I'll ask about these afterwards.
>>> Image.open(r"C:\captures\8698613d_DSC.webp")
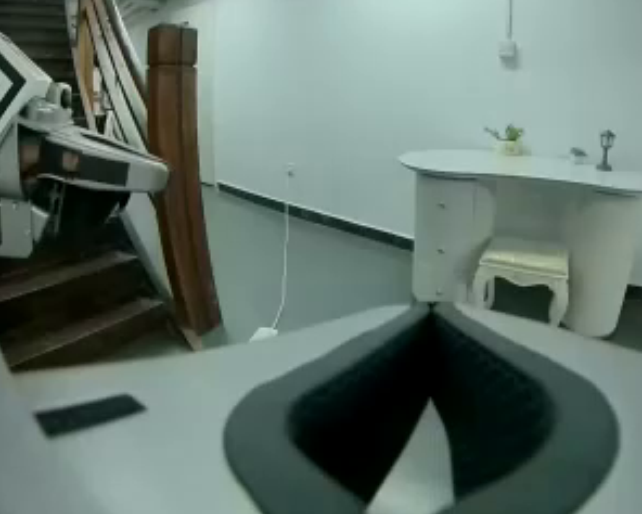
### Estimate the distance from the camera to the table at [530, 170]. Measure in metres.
1.2 m

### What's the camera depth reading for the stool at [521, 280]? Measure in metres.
1.2 m

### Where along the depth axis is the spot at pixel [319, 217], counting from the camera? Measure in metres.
2.8 m

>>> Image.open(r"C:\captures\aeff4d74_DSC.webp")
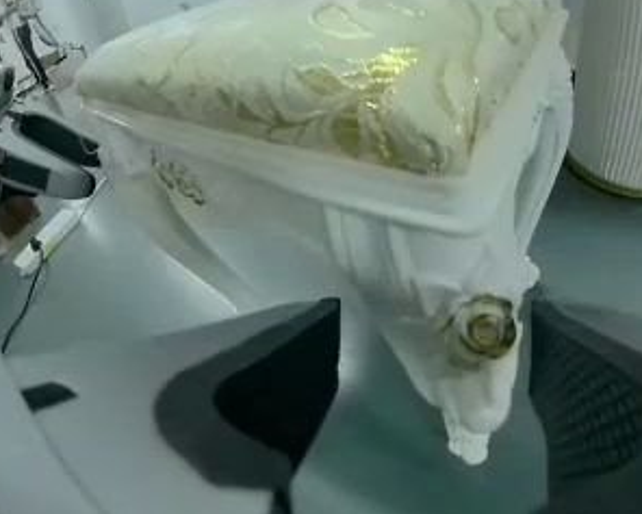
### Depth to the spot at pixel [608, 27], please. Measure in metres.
0.3 m

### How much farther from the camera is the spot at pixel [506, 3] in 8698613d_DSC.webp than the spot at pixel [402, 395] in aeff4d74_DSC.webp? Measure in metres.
0.8 m

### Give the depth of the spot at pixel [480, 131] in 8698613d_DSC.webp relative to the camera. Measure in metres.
1.6 m

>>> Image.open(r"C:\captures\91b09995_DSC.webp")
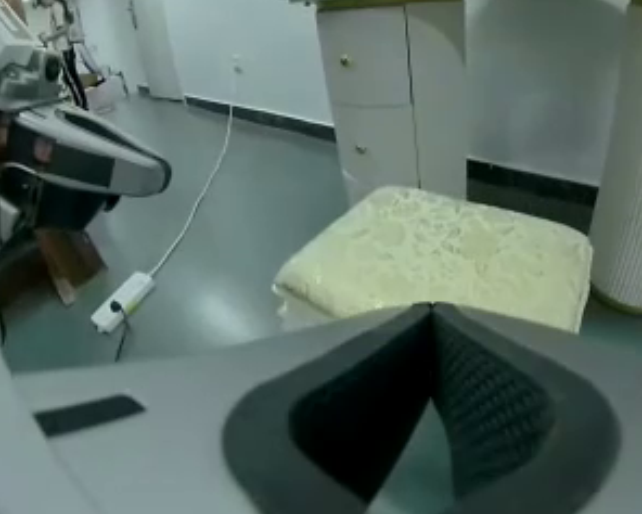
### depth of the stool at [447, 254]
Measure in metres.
0.4 m

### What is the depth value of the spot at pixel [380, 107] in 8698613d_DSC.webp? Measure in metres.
2.0 m

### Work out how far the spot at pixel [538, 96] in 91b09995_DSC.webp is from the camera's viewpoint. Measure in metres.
0.8 m

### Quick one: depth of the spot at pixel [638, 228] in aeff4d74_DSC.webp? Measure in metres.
0.4 m

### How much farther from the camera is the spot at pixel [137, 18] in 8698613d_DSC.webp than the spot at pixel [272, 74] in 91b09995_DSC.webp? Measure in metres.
2.9 m

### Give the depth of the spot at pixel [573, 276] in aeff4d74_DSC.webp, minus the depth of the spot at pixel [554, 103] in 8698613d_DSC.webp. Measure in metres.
-0.9 m

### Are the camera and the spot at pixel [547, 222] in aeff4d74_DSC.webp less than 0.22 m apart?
No

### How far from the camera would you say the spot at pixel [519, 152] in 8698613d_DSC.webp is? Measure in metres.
1.5 m

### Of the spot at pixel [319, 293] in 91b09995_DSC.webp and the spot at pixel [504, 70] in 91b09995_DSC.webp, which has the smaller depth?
The spot at pixel [319, 293] in 91b09995_DSC.webp

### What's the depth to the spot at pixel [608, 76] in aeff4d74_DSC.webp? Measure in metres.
0.3 m

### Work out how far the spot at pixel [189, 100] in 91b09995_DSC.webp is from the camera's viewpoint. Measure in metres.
3.1 m

